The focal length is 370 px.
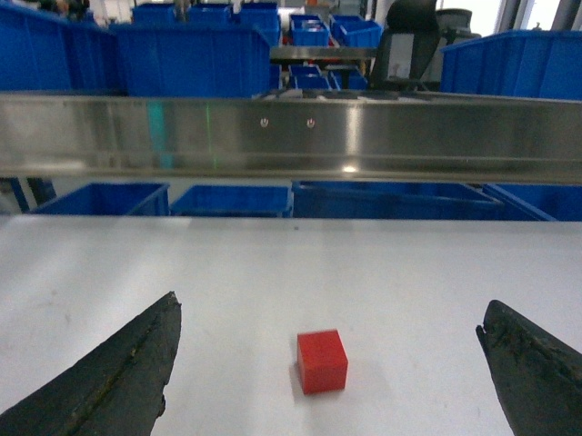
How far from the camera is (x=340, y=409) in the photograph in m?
0.289

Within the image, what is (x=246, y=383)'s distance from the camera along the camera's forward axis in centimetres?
30.8

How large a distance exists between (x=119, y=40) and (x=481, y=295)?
0.954m

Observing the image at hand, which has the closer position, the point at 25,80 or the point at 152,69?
the point at 25,80

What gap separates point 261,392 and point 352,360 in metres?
0.086

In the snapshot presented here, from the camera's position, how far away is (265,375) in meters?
0.316

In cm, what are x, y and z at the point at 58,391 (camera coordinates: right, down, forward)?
(-4.3, 3.0, 6.4)

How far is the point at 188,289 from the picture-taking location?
0.412 meters

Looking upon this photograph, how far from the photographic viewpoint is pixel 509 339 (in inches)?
3.40

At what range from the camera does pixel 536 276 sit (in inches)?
17.72

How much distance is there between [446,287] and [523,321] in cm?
35.9

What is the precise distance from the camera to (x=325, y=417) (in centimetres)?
28.3

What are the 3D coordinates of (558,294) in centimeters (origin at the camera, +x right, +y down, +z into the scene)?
(30.3, 8.1, 42.1)

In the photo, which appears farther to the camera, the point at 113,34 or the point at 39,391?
the point at 113,34

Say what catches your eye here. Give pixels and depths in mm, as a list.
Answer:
- small red magnetic block (323, 361): 285 mm

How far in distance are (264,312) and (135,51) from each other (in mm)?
813

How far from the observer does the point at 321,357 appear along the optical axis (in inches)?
11.33

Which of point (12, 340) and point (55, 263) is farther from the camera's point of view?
point (55, 263)
